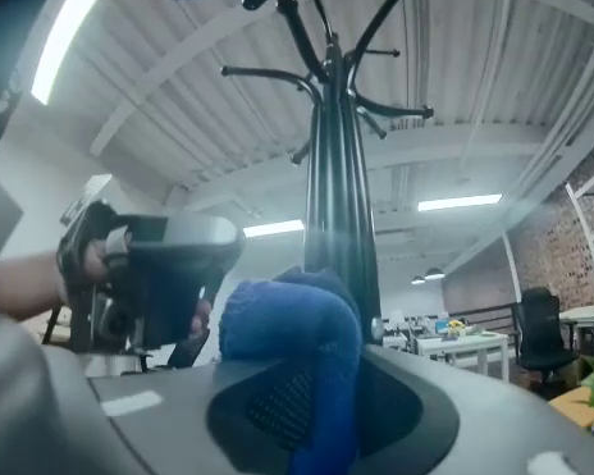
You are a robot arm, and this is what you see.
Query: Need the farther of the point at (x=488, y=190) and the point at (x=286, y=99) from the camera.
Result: point at (x=488, y=190)
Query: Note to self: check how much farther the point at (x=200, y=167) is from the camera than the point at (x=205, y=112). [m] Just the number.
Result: 0.83
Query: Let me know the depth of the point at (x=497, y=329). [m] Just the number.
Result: 2.07
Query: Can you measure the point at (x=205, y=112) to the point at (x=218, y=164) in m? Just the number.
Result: 0.84
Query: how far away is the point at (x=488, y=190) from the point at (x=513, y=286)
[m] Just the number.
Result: 1.87
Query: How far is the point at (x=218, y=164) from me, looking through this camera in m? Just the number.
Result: 2.64
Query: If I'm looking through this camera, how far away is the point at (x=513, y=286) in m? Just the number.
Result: 2.06
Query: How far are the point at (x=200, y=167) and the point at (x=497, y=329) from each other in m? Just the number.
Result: 5.60
